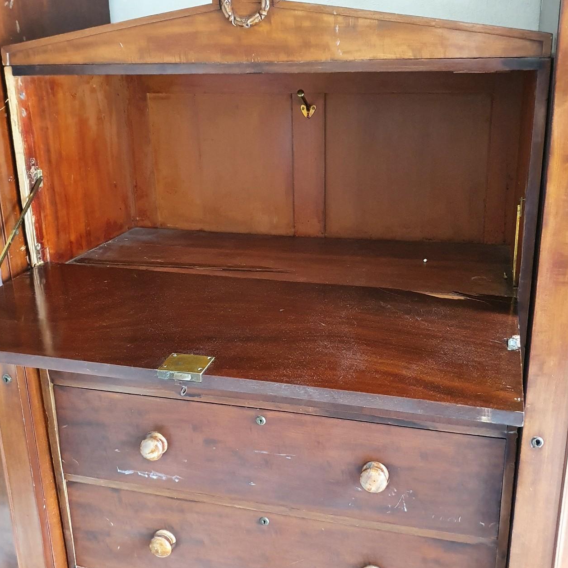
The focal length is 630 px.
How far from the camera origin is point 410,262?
1.21 m

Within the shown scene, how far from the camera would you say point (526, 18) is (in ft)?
3.90

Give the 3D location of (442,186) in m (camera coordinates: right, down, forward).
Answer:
(0.33, -0.20, 1.31)

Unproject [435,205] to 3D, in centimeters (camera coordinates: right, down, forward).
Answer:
(32, -17, 132)

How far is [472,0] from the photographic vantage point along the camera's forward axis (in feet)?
3.93

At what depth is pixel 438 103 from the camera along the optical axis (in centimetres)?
126

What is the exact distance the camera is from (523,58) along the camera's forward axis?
0.82m

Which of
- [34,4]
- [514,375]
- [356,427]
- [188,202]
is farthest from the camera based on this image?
[188,202]

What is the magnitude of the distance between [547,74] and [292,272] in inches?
21.3

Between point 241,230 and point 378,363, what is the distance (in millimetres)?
721

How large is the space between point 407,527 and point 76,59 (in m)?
0.89

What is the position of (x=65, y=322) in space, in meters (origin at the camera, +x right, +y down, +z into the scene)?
(-0.33, 0.06, 0.95)

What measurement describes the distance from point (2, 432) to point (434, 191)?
955 millimetres

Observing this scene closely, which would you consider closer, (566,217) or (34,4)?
(566,217)

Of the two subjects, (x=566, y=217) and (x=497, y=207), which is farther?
(x=497, y=207)

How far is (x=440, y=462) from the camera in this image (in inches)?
35.3

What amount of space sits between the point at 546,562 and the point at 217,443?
20.3 inches

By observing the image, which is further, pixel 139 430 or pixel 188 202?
pixel 188 202

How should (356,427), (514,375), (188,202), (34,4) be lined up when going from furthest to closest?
(188,202)
(34,4)
(356,427)
(514,375)

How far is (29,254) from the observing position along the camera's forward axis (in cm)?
117

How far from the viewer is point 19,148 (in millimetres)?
1106

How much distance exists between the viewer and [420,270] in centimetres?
116

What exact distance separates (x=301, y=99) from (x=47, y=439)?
82 cm
